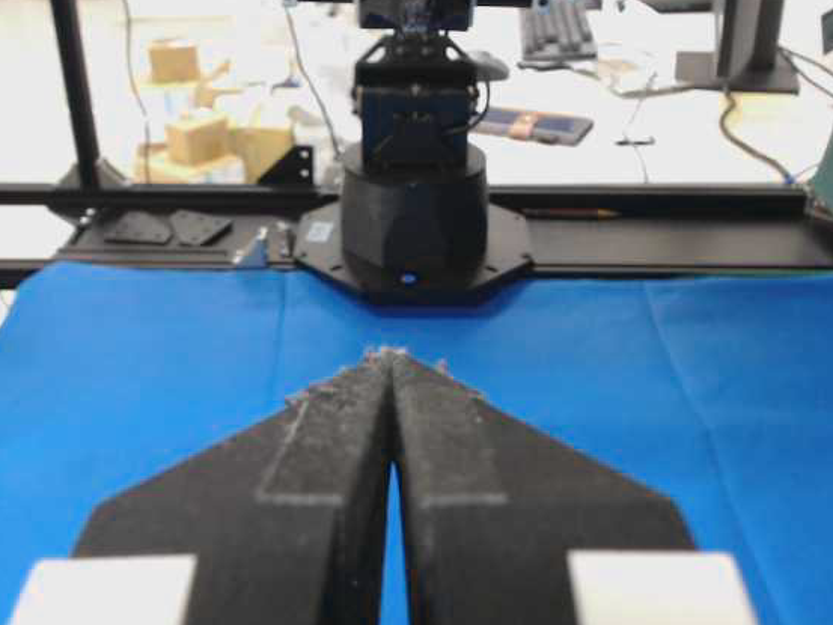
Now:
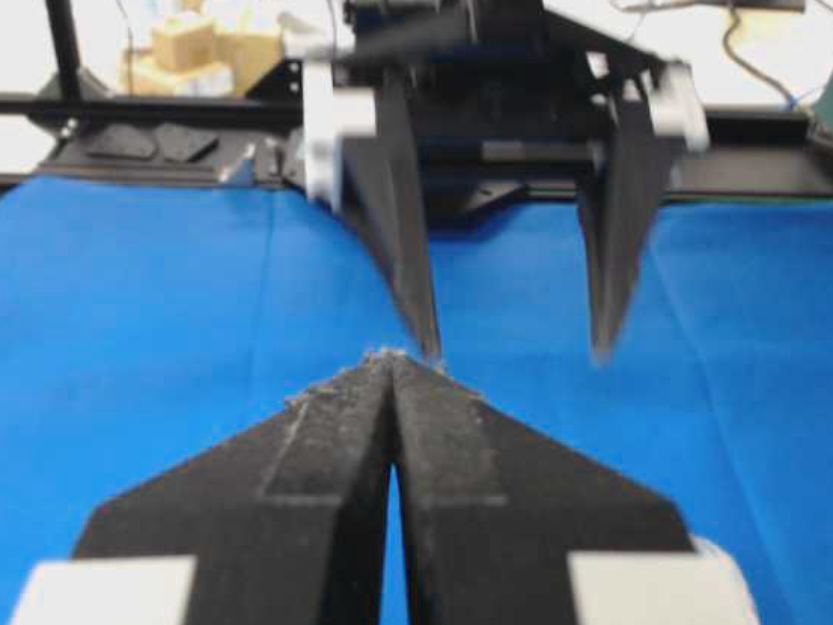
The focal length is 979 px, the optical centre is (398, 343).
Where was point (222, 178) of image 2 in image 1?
[235, 260]
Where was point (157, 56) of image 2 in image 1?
[171, 150]
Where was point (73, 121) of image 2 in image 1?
[91, 209]
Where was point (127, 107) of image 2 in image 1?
[143, 195]
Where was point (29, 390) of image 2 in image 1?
[46, 466]
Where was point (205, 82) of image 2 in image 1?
[218, 173]
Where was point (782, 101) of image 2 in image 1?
[780, 179]
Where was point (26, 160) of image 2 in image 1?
[46, 248]
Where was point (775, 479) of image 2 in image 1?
[784, 543]
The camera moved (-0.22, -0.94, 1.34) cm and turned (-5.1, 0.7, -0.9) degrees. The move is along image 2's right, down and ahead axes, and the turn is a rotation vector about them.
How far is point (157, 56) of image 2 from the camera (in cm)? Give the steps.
In image 1: (171, 150)
Lens distortion: small
With the camera's turn undone = (171, 150) rotated by (5.1, -0.7, 0.9) degrees = (157, 53)
Parallax in y = 53 - 56 = -3 px, too small to triangulate
Depth by eye ≈ 231.8 cm
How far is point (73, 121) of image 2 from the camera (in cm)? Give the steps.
In image 1: (91, 209)
Lens distortion: small
With the camera's turn undone = (91, 209) rotated by (5.1, -0.7, 0.9) degrees = (75, 113)
Parallax in y = 113 - 121 = -8 px, too small to triangulate
Depth by eye ≈ 91.7 cm
